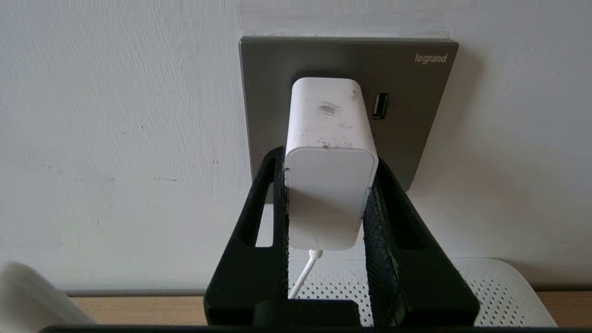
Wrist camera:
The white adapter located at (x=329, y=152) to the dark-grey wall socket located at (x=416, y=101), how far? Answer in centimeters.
6.3 centimeters
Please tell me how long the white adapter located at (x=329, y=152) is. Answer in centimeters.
6.9 centimeters
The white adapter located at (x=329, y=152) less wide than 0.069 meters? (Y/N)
Y
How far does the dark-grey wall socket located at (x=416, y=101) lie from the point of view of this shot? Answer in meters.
0.130 meters
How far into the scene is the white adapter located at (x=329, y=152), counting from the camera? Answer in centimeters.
9.1 centimeters
